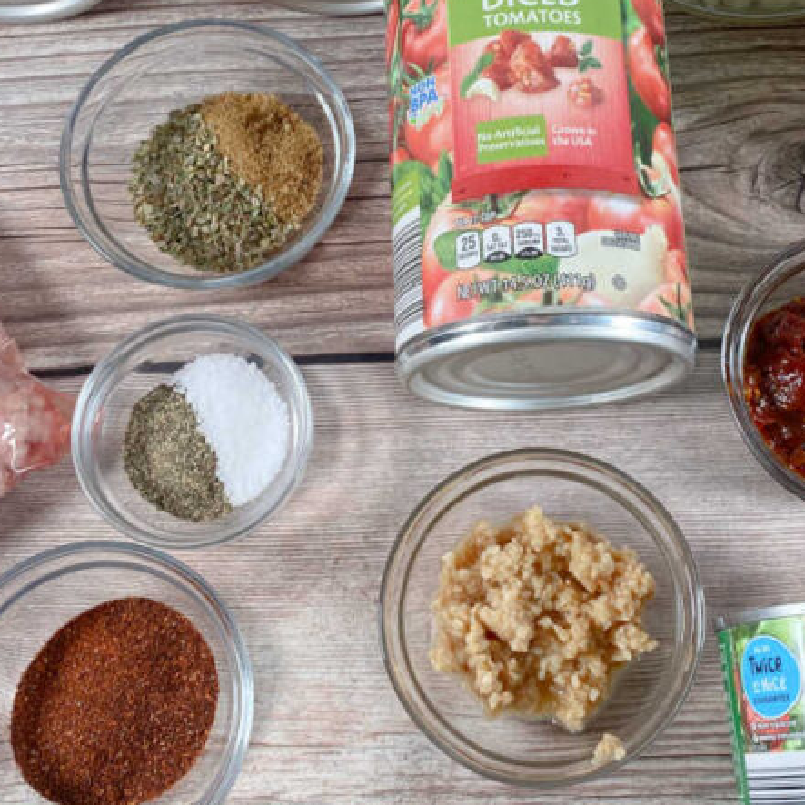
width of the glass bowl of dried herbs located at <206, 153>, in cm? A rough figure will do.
Edge to edge, the glass bowl of dried herbs located at <206, 153> spans 8 centimeters.

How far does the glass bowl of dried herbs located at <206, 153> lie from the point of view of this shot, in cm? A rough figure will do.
In camera coordinates, the glass bowl of dried herbs located at <206, 153> has a depth of 47 centimeters.

